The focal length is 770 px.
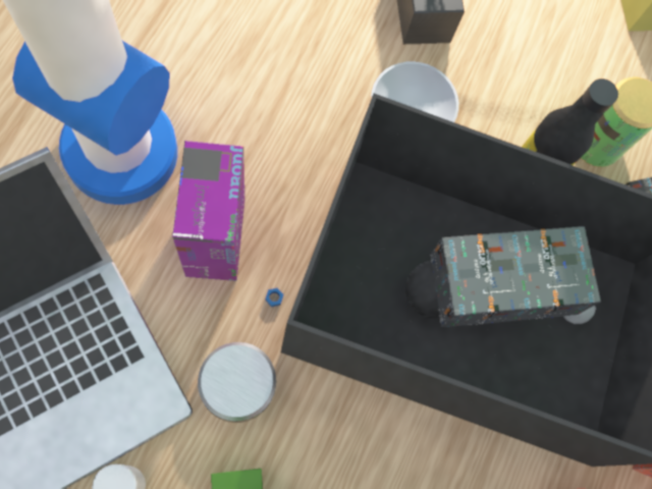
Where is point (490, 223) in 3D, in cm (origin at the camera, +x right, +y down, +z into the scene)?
(20.4, -2.6, 94.7)

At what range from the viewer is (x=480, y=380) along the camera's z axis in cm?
88.8

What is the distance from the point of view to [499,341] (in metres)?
0.903

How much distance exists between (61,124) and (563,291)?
24.33 inches

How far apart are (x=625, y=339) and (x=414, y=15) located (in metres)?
0.468

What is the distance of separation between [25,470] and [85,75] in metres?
0.418

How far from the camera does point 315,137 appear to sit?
96.4 cm

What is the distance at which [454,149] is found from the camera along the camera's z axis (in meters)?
0.839

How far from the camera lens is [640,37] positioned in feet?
3.457

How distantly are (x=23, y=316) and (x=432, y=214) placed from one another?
1.602ft

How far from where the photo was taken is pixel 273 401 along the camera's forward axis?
2.828ft

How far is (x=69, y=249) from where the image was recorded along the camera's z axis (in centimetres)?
83.3

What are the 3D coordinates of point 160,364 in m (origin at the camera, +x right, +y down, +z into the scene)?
(-0.183, 0.132, 0.851)

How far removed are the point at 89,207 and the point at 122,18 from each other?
25.9cm

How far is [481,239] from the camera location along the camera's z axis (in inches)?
31.51

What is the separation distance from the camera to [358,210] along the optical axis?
36.86 inches

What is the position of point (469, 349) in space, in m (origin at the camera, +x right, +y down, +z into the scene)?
(0.168, 0.124, 0.897)

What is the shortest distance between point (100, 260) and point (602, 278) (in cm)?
60.0
